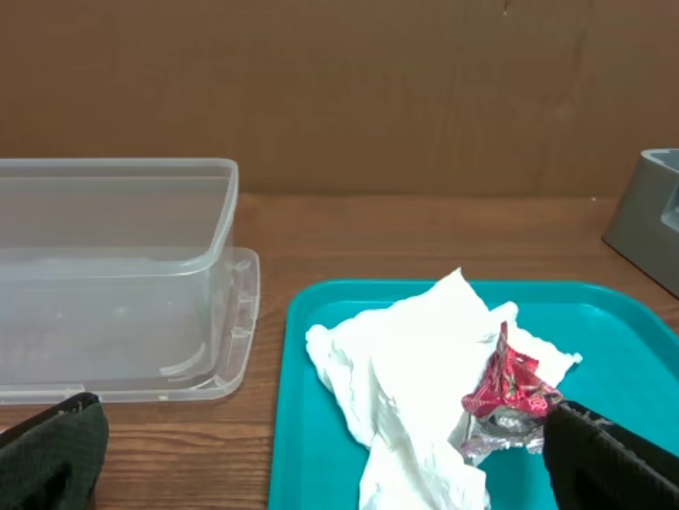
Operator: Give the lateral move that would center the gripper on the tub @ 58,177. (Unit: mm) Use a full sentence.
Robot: The side-to-side move that centers the gripper on the tub @ 58,177 is 231 millimeters left.
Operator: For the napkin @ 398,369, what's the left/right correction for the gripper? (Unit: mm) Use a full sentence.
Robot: To line the gripper up with the napkin @ 398,369, it needs to move 46 millimeters right.
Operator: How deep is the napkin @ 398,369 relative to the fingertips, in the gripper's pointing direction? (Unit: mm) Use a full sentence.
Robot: Measured along the approach axis, the fingertips are short of the napkin @ 398,369 by 170 millimeters.
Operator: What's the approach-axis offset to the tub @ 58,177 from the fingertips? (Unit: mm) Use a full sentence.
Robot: To be level with the tub @ 58,177, the gripper must still advance 307 millimeters.
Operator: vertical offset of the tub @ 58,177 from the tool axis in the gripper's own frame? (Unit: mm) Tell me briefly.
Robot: You'd move 39 millimeters down.
